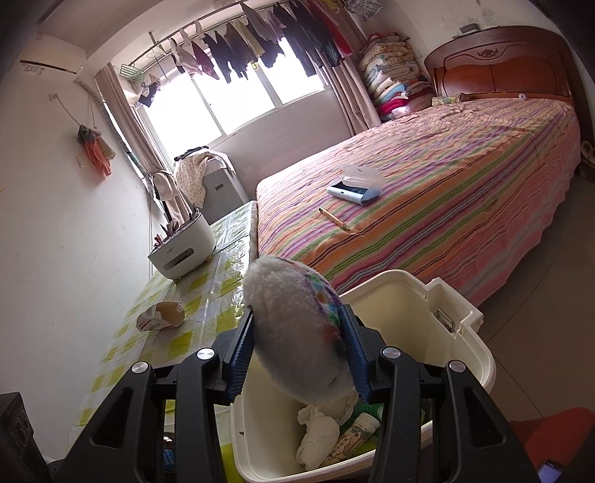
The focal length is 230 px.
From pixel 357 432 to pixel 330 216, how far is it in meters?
0.364

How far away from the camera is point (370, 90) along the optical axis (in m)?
2.174

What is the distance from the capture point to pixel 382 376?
66mm

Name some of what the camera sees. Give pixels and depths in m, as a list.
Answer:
- bin [480, 349]: 0.118 m
- tube [357, 431]: 0.180 m

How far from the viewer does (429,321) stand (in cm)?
19.8

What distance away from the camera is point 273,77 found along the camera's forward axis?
224.6 centimetres

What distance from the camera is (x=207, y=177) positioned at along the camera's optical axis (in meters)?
2.038

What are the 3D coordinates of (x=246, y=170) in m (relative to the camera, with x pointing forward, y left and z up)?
(2.626, 0.621, 1.008)

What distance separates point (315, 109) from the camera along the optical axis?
8.077 feet

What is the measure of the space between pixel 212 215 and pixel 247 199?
46.2cm

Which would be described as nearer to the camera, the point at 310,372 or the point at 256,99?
the point at 310,372

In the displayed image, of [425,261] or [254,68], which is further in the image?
[254,68]

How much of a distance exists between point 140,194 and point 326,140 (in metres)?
2.221

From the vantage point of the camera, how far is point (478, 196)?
0.359 meters

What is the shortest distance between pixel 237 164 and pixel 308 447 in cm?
281.7

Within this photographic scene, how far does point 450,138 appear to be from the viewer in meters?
0.542

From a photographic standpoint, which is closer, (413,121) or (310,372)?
(310,372)

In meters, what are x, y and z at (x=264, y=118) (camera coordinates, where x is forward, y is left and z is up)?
(2.422, 0.406, 1.636)
